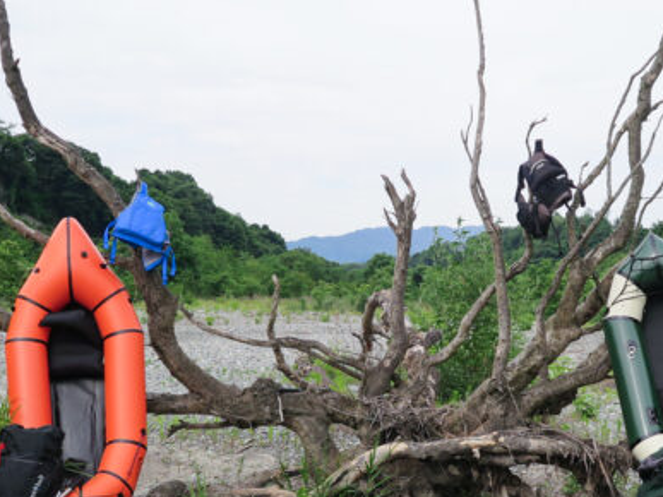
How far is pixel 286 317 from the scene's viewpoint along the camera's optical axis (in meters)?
17.3

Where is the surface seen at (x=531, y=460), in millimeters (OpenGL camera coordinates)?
(1223, -1288, -4942)

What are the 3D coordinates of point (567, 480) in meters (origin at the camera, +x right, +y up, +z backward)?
(1.77, -1.74, -6.06)

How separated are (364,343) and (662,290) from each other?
239cm

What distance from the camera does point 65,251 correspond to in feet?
17.0

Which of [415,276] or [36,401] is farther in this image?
[415,276]

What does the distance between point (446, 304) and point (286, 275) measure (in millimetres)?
16951

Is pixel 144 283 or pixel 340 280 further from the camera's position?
pixel 340 280

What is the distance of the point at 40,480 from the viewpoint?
13.5 feet

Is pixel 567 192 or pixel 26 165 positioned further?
pixel 26 165

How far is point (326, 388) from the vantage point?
19.7 ft

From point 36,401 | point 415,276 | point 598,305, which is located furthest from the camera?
point 415,276

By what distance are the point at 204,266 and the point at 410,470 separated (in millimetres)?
19859

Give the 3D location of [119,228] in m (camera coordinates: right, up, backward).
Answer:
(-1.28, 0.12, -5.01)

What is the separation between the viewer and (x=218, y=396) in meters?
5.67

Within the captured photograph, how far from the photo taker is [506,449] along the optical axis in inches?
193

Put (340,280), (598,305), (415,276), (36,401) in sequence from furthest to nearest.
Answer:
(340,280) > (415,276) > (598,305) > (36,401)

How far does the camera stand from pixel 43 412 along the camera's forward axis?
15.7 feet

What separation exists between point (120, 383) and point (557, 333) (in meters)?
3.02

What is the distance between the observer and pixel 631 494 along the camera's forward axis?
17.5 ft

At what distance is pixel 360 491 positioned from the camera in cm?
495

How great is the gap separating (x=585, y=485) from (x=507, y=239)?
57.8 ft

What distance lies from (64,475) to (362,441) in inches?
78.6
